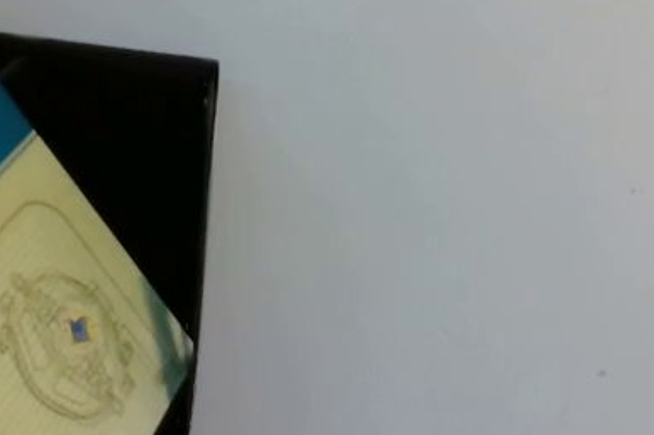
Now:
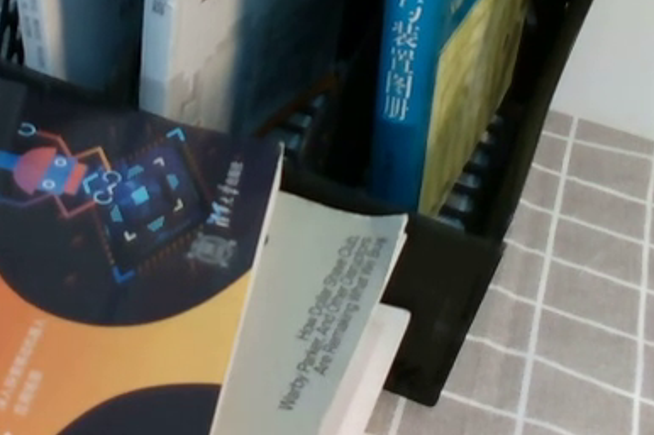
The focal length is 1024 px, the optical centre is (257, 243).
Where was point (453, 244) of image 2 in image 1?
out of view
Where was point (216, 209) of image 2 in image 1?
out of view
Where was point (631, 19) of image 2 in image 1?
[248, 411]
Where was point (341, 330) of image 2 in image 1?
out of view
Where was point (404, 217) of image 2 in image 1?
out of view
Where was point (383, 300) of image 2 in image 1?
out of view
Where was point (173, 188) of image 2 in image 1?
out of view
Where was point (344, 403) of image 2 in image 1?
out of view
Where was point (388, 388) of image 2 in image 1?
out of view
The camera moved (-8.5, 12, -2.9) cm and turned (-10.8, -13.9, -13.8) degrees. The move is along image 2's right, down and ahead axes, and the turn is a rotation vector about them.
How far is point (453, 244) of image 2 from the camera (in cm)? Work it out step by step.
Match in image 1: out of view, so can't triangulate
Depth ≈ 36.1 cm
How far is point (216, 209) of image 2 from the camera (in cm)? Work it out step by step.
Match in image 1: out of view, so can't triangulate
Depth ≈ 35.1 cm
